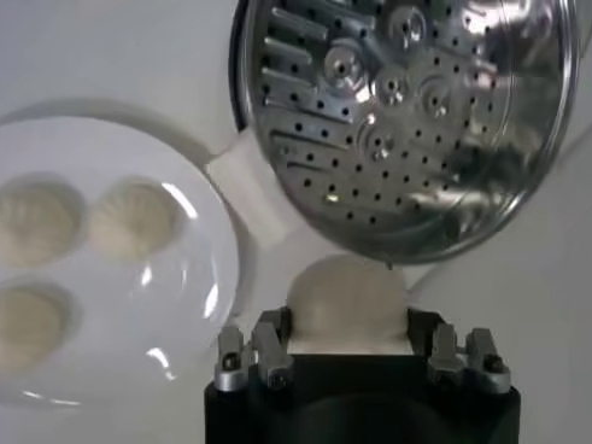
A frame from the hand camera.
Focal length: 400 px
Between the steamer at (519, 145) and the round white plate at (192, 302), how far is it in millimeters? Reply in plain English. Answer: The distance is about 402 millimetres.
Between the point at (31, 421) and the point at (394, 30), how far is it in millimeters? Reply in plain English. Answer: The distance is about 565 millimetres.
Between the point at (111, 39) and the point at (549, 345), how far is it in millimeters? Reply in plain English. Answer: The distance is about 573 millimetres.
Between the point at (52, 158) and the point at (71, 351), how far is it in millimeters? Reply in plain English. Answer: The distance is about 215 millimetres.
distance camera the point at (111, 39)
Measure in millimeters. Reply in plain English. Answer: Around 422 millimetres.
